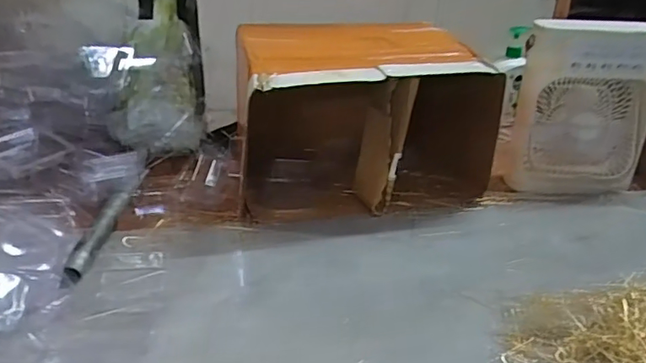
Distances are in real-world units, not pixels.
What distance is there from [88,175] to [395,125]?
430 millimetres

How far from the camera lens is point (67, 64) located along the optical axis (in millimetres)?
798

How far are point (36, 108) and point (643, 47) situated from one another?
2.862 ft

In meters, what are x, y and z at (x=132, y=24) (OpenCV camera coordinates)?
(-0.311, -0.257, 0.883)

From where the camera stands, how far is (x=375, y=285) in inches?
24.00

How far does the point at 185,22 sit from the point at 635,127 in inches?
29.42

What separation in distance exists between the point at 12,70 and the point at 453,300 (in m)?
0.66

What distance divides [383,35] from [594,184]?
0.40m

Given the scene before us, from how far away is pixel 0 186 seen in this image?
668 millimetres

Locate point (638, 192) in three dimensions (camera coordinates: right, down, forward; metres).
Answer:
(0.499, 0.018, 0.854)

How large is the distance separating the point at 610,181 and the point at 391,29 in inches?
16.37

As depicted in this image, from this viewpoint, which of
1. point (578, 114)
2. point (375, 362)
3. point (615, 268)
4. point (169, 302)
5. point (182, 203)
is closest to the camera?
point (375, 362)

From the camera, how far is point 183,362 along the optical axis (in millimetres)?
503

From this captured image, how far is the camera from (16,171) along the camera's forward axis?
677mm

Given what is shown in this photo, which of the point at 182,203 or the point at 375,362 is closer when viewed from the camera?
the point at 375,362

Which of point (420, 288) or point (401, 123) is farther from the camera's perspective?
point (401, 123)

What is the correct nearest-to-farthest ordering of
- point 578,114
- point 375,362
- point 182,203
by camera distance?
point 375,362 < point 182,203 < point 578,114

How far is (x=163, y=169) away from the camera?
89.2 cm

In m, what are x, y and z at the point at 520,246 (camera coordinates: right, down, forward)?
(0.260, 0.086, 0.710)

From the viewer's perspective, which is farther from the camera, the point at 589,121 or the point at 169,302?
the point at 589,121

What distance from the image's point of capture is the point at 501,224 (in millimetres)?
756

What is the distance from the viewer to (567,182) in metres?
0.85

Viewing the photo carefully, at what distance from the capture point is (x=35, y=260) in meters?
0.58
